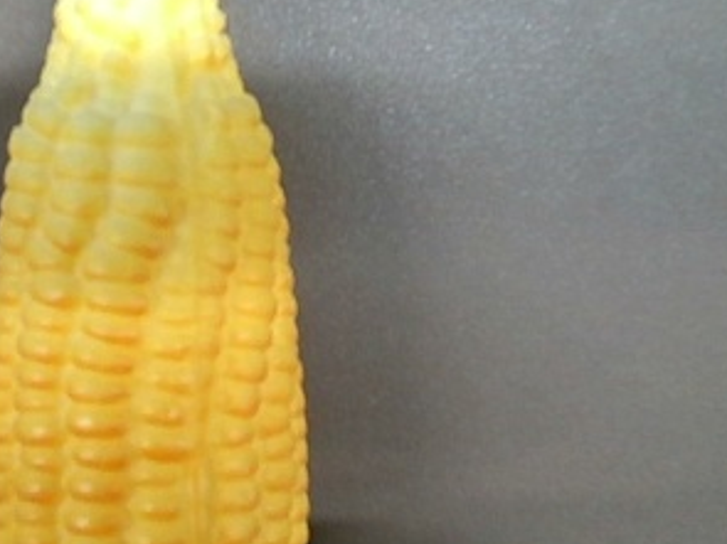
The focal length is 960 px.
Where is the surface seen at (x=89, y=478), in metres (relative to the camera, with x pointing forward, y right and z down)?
(0.116, -0.034, 0.026)

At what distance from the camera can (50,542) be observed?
0.12 metres

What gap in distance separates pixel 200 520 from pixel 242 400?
0.02 meters

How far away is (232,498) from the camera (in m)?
0.12

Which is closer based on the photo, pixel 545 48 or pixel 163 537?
pixel 163 537

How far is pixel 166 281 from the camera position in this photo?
11.7cm

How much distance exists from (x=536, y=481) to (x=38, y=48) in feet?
0.34

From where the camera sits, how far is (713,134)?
0.508 feet

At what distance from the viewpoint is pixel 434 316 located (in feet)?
0.50

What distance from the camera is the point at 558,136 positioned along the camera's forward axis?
0.15m

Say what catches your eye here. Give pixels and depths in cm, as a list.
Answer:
- corn (139,385): 11.7 cm

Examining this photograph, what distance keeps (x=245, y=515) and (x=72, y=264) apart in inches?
1.56

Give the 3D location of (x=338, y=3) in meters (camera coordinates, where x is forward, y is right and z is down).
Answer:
(0.142, -0.004, -0.040)

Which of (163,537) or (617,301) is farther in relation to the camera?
(617,301)

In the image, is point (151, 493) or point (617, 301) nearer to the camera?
point (151, 493)

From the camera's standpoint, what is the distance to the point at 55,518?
117 millimetres

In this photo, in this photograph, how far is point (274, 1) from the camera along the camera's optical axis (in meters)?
0.14
